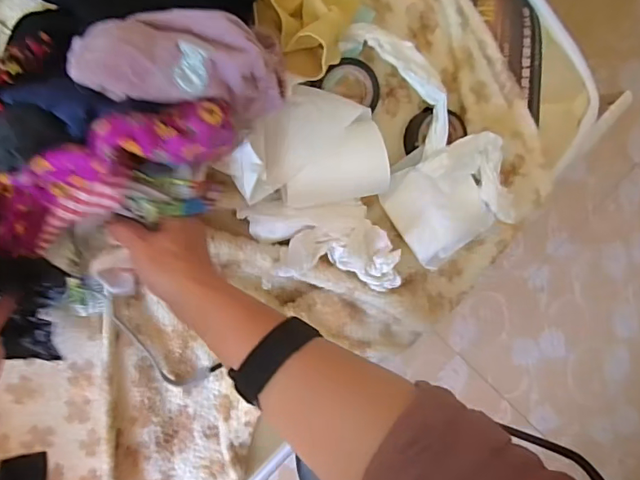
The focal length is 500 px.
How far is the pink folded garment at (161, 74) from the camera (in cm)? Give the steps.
Endpoints: (70, 44), (283, 92)
Physical size ≈ 17.4 cm
Size in the image = √((283 - 70)² + (92 - 44)²) = 218 px
Depth = focal length × physical size / size in the image = 500 × 17.4 / 218 = 39.9 cm
